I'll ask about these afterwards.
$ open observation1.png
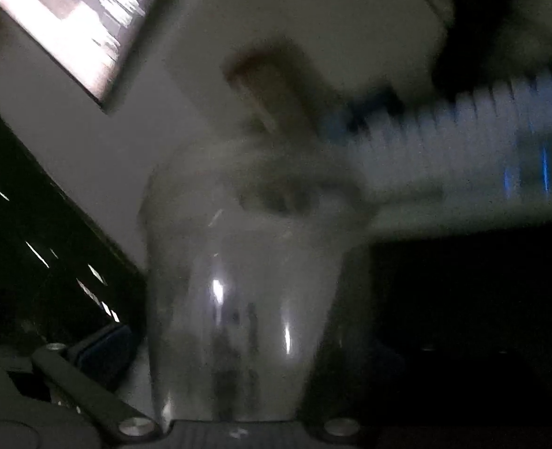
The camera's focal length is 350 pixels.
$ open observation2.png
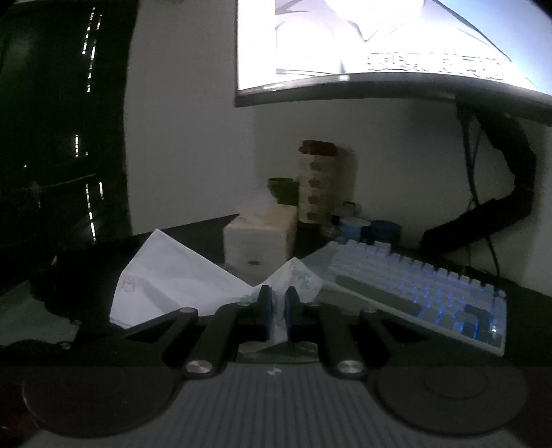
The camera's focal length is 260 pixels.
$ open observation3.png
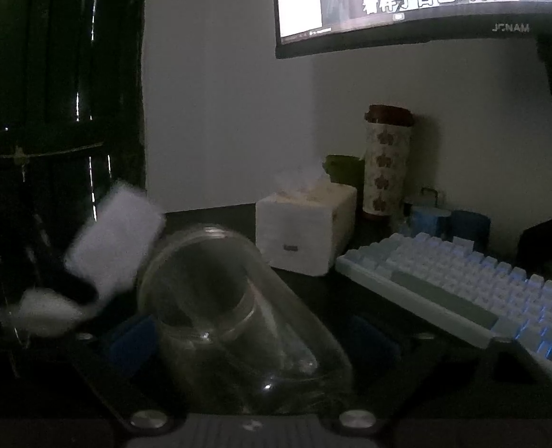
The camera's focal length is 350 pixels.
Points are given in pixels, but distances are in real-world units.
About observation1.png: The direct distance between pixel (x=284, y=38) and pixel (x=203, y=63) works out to 21.2 cm.
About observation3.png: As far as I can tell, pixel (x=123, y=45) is 110.3 cm from the camera.
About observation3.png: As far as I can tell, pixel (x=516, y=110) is 40.9 cm from the camera.
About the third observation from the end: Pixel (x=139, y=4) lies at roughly 23.2 cm from the camera.
